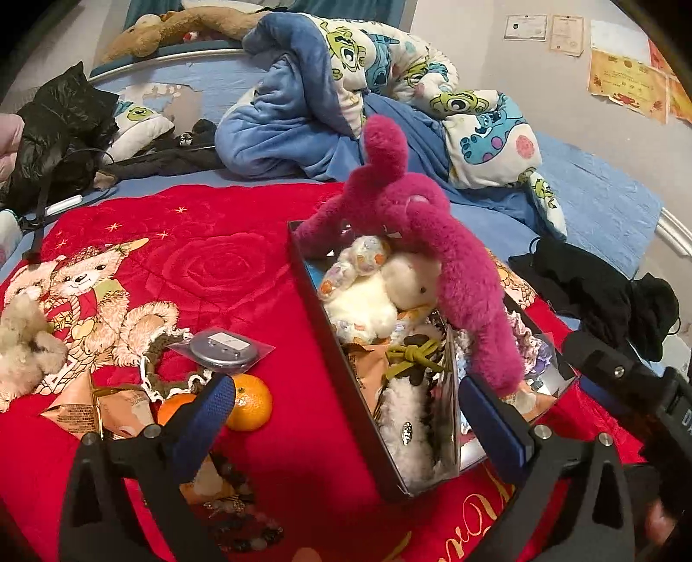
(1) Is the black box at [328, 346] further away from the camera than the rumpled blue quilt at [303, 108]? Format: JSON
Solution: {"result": false}
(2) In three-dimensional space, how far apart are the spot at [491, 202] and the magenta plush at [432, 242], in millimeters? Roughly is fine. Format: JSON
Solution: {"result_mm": 799}
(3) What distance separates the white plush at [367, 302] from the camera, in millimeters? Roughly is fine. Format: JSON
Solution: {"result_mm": 198}
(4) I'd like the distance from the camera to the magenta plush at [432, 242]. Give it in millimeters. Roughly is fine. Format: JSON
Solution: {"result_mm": 163}
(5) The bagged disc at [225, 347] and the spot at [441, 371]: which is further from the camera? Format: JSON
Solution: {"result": "bagged disc at [225, 347]"}
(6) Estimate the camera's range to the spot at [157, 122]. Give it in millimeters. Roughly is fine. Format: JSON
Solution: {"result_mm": 667}
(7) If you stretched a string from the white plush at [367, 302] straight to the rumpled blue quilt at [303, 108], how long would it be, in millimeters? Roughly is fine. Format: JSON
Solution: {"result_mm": 649}
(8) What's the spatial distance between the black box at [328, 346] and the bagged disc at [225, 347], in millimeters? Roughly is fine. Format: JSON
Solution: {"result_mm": 81}
